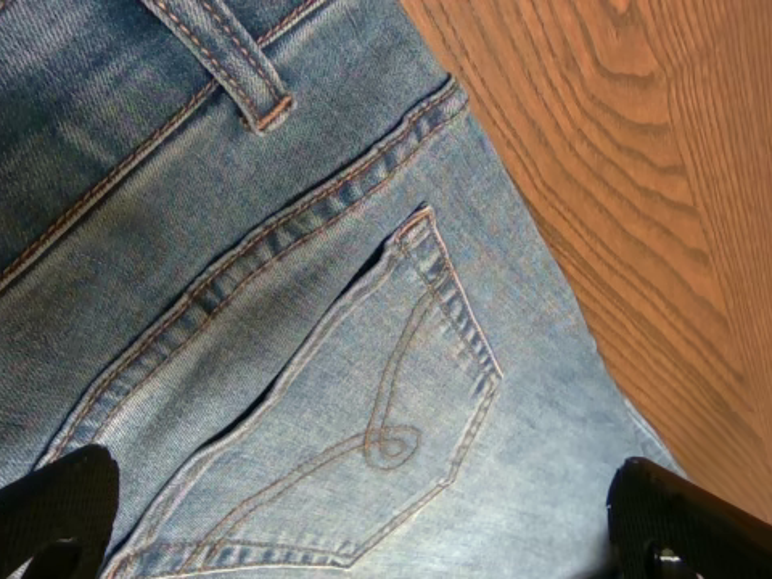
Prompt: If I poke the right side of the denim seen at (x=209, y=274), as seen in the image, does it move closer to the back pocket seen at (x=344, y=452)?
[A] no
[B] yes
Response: A

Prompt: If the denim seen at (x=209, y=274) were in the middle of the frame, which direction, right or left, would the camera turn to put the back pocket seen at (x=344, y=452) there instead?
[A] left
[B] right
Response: B

